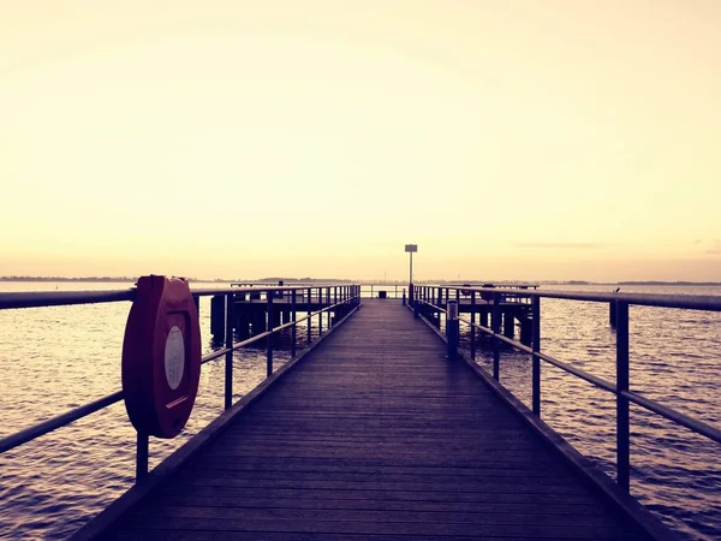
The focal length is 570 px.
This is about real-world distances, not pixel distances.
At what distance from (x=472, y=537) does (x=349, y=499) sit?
2.49 feet

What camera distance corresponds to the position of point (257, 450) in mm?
4051

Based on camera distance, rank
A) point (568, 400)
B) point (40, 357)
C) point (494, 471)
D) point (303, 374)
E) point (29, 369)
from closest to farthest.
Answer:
point (494, 471)
point (303, 374)
point (568, 400)
point (29, 369)
point (40, 357)

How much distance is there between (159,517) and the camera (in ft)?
9.53

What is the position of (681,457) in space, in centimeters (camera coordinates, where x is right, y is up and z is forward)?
(529, -307, 941)

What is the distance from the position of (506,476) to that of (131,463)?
7.14 m

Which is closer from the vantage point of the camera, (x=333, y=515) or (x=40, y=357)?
(x=333, y=515)

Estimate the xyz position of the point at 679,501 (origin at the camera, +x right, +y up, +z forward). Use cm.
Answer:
(414, -300, 743)

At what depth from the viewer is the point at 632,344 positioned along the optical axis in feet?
95.1

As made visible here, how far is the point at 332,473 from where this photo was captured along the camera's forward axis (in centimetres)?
360

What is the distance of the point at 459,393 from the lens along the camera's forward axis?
612cm

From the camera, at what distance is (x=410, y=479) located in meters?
3.50

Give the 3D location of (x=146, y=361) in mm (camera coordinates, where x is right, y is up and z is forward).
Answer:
(-1083, -458, 2887)

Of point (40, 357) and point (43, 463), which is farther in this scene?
point (40, 357)

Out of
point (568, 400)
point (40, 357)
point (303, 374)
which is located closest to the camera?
point (303, 374)

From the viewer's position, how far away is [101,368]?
19.6m

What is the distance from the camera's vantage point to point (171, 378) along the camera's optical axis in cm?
317

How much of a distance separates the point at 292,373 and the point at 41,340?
93.1 feet

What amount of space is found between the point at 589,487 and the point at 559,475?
0.79 ft

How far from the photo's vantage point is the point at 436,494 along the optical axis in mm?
3258

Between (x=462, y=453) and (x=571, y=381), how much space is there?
13.1m

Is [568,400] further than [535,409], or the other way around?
[568,400]

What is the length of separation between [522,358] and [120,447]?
615 inches
